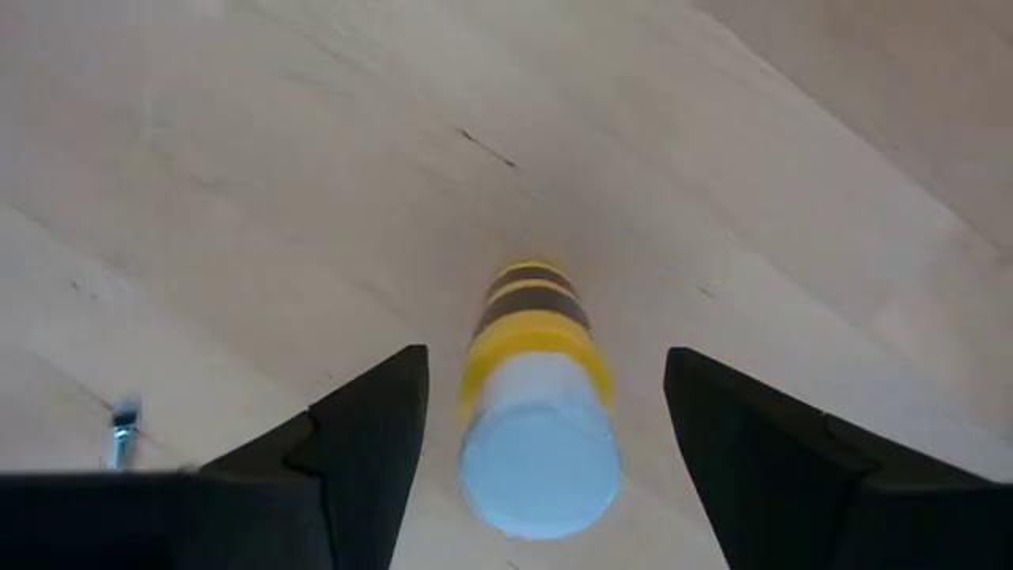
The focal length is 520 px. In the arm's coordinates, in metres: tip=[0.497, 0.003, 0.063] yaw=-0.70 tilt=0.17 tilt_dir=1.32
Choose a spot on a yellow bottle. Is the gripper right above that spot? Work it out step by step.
Yellow bottle: at (538, 420)
Spot straight below the gripper: (553, 368)
Offset right in the picture ≈ -0.003 m
Offset up in the picture ≈ 0.002 m
Picture right, in the arm's axes = (cos(yaw), sin(yaw)) = (cos(-0.70), sin(-0.70)) = (0.765, -0.644)
Picture up, in the arm's axes = (-sin(yaw), cos(yaw)) = (0.644, 0.765)
Move = offset right × picture right + offset up × picture up = -0.003 × (0.765, -0.644) + 0.002 × (0.644, 0.765) = (-0.001, 0.003) m
Goal = tip + move = (0.497, 0.003) + (-0.001, 0.003) = (0.496, 0.006) m
Distance to move = √((-0.001)² + 0.003²) = 0.003 m
Lined up (within 0.02 m)? 0.003 < 0.02, so yes
